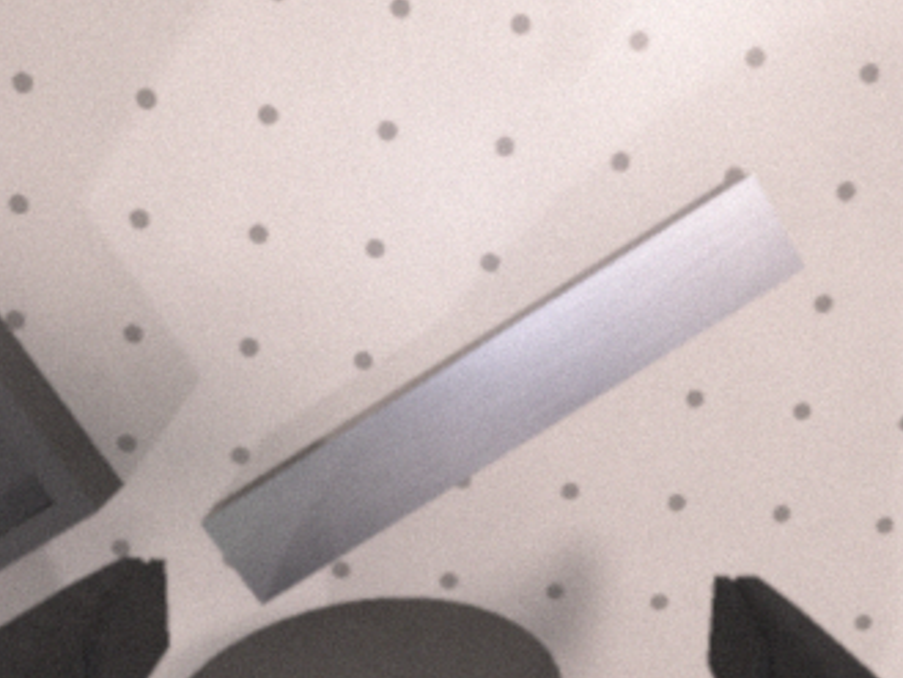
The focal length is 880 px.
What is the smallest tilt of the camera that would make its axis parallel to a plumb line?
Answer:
approx. 12 degrees
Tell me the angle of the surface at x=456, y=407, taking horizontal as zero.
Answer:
approx. 0 degrees
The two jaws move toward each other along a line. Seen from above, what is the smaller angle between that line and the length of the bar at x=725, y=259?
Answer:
approx. 34 degrees
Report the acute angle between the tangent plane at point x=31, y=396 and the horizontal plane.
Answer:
approx. 89 degrees
